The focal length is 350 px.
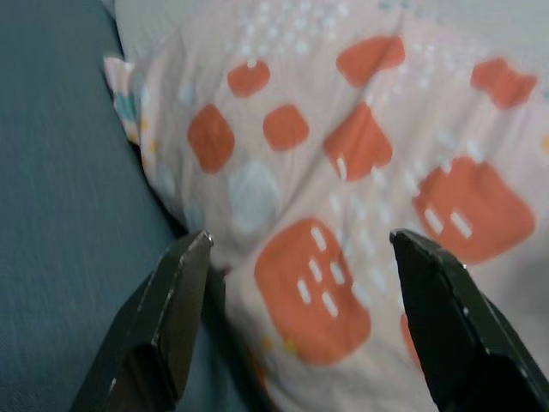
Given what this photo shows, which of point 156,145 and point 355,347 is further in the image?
point 156,145

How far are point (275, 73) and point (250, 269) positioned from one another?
0.607 feet

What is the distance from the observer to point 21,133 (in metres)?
0.204

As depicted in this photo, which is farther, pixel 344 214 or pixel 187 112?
pixel 187 112

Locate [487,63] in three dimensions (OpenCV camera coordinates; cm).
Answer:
(17.0, -11.4, 28.2)

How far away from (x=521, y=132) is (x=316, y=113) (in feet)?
0.481

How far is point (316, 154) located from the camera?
0.266m

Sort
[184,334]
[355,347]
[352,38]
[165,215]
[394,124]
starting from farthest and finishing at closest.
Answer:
[165,215], [352,38], [394,124], [355,347], [184,334]

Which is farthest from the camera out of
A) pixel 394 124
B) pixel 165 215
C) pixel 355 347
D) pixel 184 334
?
pixel 165 215

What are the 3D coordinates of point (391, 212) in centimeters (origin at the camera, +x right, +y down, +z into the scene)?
(7.8, 0.5, 23.9)

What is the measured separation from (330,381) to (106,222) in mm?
184

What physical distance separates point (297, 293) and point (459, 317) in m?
0.167

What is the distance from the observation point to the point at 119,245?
0.247 metres

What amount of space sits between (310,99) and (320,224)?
0.115 meters

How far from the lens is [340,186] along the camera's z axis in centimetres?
25.0

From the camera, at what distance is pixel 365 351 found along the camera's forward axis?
215mm

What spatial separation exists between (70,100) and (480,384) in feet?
1.089

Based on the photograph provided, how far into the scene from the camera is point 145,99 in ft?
1.264

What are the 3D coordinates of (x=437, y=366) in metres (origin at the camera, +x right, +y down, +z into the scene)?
(0.038, 0.038, 0.082)

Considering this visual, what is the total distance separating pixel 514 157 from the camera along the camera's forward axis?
23.4 cm

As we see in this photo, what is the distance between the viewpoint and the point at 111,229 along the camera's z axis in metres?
0.248

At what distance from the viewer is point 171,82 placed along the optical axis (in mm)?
375
